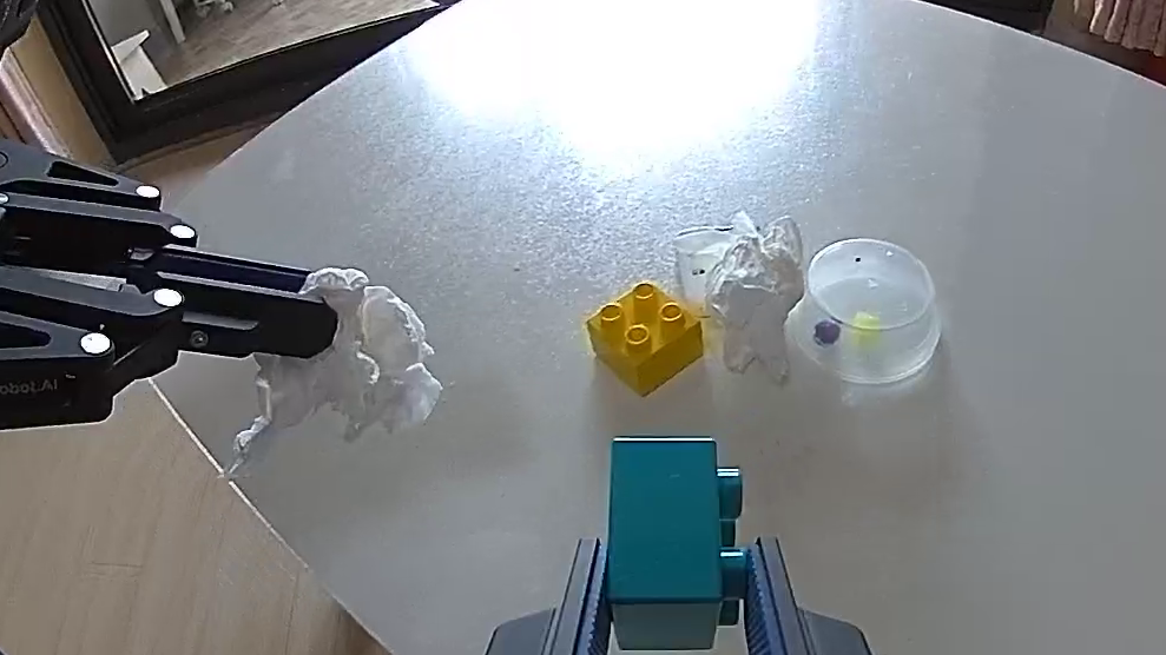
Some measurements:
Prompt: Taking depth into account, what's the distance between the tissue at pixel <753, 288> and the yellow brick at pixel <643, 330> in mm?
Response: ~43 mm

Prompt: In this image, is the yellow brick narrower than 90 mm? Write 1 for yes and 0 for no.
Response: 1

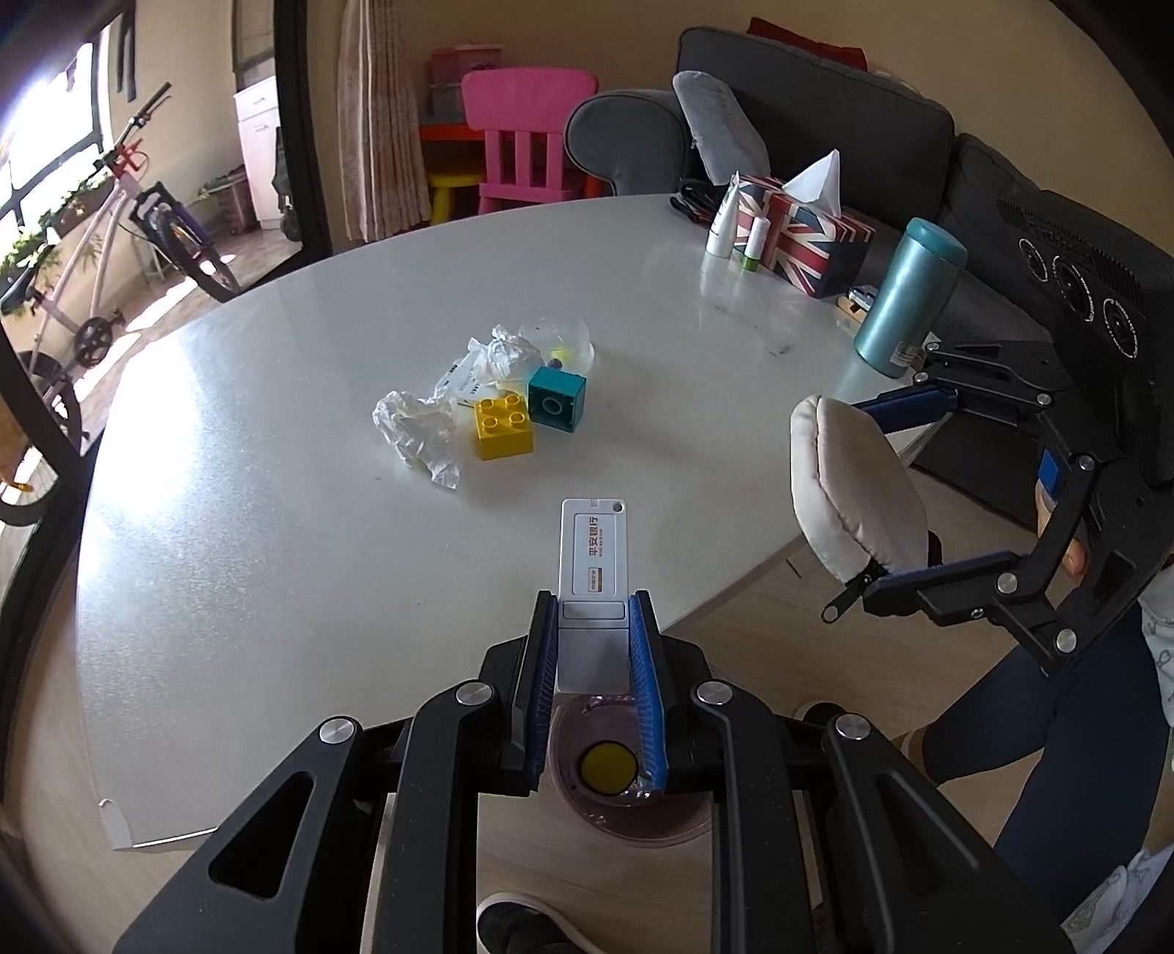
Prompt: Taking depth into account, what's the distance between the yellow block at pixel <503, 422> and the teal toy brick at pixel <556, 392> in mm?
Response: ~36 mm

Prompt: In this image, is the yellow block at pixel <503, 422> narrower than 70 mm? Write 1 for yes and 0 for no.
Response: 1

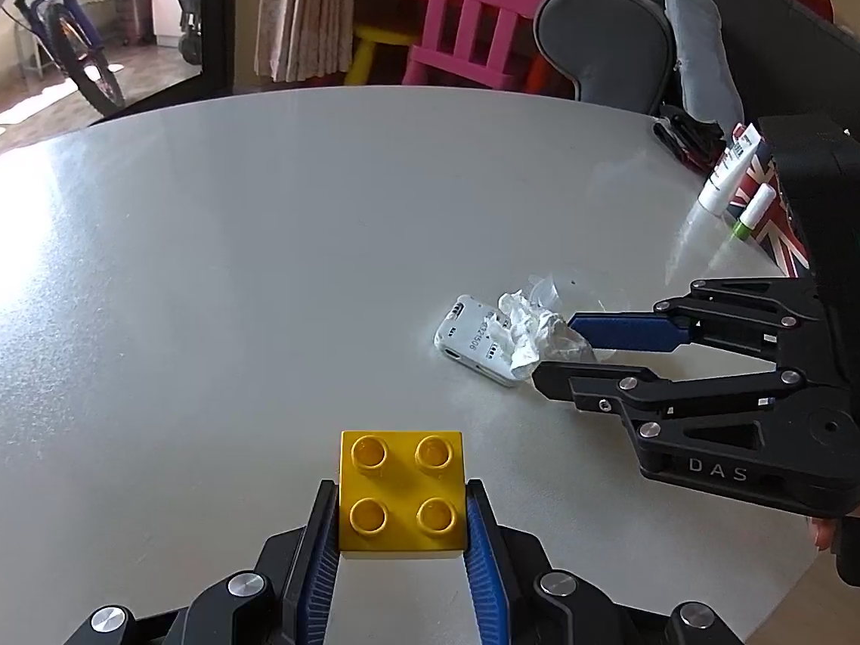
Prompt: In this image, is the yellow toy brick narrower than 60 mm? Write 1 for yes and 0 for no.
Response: 1

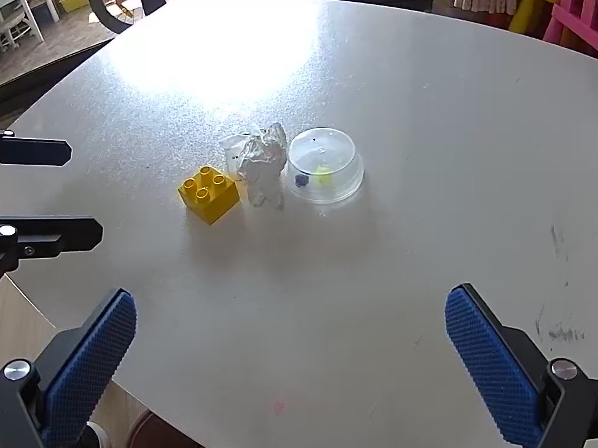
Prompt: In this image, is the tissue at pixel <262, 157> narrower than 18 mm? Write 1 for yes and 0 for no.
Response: 0

